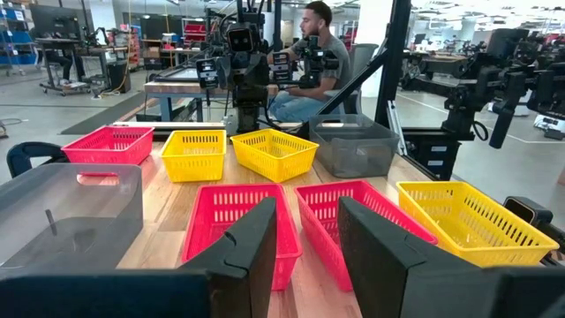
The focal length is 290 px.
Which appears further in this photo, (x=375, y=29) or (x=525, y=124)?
(x=525, y=124)

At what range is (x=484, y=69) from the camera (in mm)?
653

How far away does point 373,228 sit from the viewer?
7.8 cm

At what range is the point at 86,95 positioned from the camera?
4411mm

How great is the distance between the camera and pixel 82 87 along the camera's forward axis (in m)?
4.238

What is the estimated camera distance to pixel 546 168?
298.1 centimetres

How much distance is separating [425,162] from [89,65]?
16.851 feet

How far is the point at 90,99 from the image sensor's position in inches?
167.78

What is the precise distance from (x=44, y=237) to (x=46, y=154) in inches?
10.30

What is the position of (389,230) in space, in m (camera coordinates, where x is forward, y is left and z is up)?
(0.077, -0.028, -0.018)

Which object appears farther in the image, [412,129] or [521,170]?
[521,170]

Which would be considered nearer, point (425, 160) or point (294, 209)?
point (294, 209)

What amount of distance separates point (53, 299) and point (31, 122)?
4.285 meters

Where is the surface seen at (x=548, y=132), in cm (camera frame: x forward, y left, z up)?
(395.3, -369.2, 41.2)

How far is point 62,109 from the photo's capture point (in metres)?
3.688

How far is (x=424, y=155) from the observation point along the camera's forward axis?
0.841 meters

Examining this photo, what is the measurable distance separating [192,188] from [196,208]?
0.164 metres
